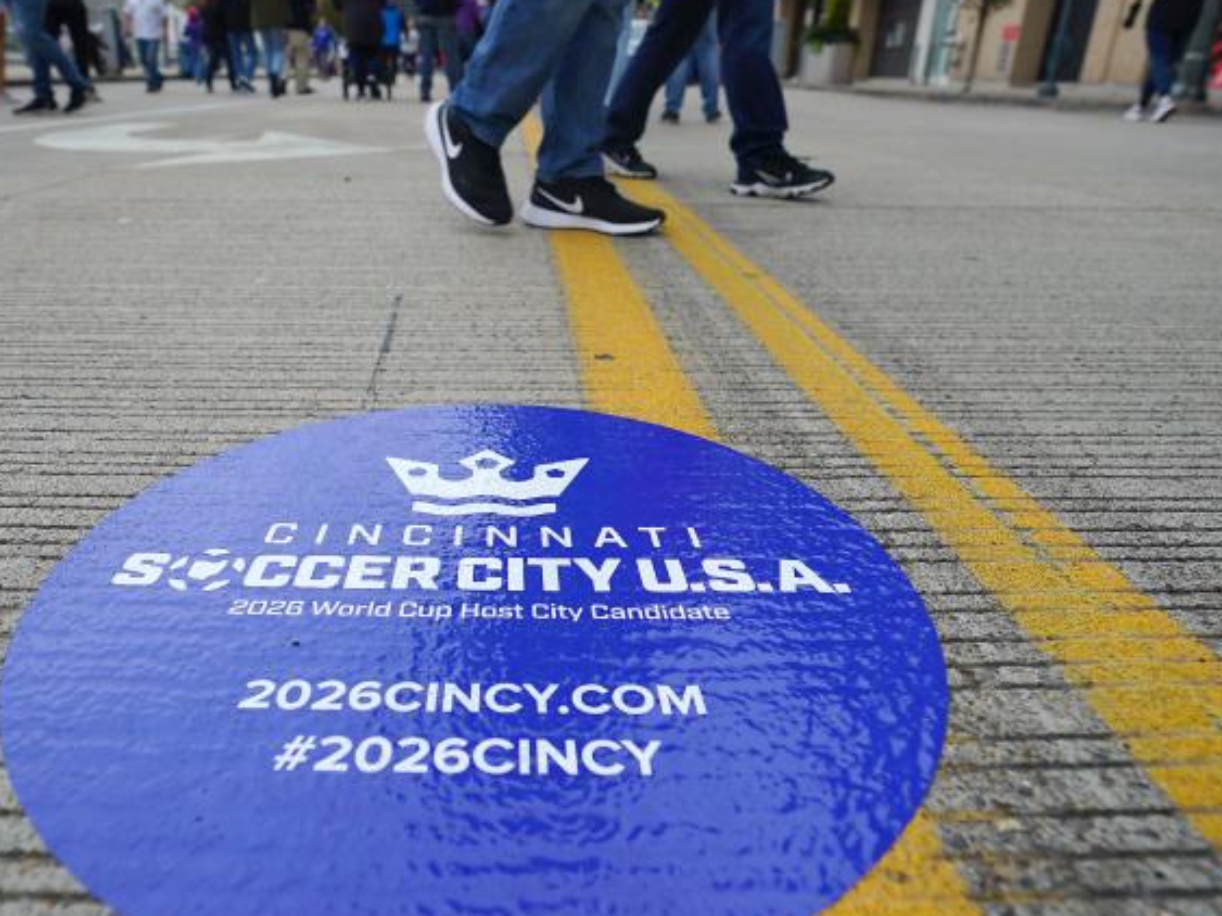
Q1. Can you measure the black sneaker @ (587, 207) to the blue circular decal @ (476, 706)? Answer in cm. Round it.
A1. about 134 centimeters

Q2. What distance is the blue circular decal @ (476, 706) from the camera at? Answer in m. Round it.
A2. about 0.81 meters

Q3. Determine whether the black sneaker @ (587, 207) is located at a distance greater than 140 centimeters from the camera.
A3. yep

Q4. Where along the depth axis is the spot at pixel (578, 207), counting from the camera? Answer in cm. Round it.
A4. about 202 centimeters

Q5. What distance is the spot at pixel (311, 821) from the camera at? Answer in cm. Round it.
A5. about 75 centimeters

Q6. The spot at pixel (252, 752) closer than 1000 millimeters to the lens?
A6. yep

